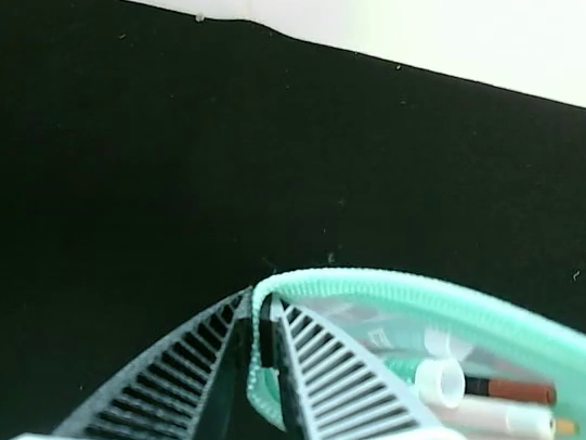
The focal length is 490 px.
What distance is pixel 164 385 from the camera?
97 millimetres

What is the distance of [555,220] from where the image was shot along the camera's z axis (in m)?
0.27

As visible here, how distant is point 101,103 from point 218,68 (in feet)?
0.21

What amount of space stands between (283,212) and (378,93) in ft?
0.28

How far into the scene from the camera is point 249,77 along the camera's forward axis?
0.868ft

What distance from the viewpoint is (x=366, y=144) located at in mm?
265

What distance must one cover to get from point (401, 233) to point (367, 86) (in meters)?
0.08

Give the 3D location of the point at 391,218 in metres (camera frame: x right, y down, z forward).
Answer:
(0.052, -0.001, 0.260)

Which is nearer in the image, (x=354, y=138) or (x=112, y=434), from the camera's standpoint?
(x=112, y=434)

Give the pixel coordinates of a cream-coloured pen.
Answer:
[498, 417]

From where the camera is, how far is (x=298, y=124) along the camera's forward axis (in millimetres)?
263

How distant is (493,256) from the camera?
0.26 metres

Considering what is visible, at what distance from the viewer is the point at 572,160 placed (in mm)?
276

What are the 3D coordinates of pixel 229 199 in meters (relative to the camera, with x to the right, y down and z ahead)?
(-0.033, -0.010, 0.252)

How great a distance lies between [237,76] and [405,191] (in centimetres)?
10.8

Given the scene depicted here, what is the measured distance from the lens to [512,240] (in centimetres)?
26.5

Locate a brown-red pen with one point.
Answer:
[515,390]

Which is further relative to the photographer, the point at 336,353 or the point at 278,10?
the point at 278,10

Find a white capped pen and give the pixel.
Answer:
[439, 383]
